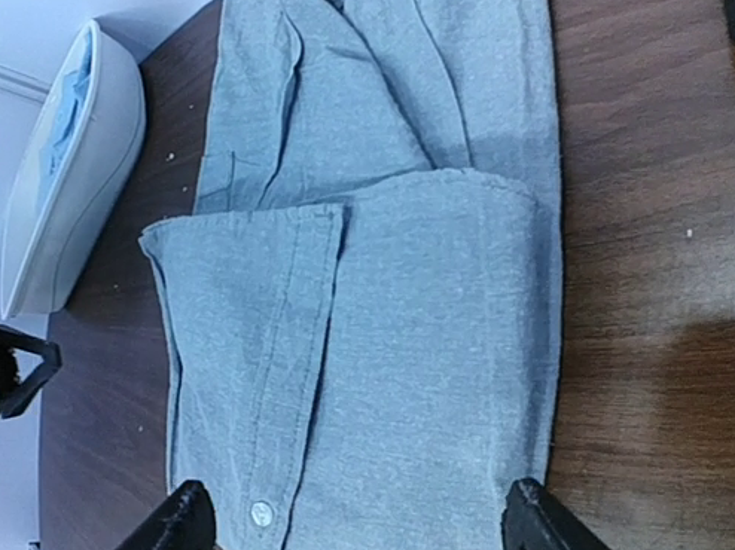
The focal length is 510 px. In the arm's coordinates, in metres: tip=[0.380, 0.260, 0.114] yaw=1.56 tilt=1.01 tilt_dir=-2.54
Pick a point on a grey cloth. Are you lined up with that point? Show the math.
Grey cloth: pixel (359, 281)
Spot straight below the gripper: (544, 462)
Offset right in the image ≈ -0.064 m
Offset up in the image ≈ 0.076 m
Image right, in the arm's axes = (cos(yaw), sin(yaw)) = (cos(1.56), sin(1.56)) = (0.011, 1.000)
Image up, in the arm's axes = (-sin(yaw), cos(yaw)) = (-1.000, 0.011)
Move = offset right · image right + offset up · image up = -0.064 · (0.011, 1.000) + 0.076 · (-1.000, 0.011) = (-0.077, -0.063) m
Goal = tip + move = (0.380, 0.260) + (-0.077, -0.063) = (0.303, 0.197) m
Length of the move = √((-0.077)² + (-0.063)²) = 0.099 m
Lined up (within 0.02 m)? 0.099 ≥ 0.02, so no
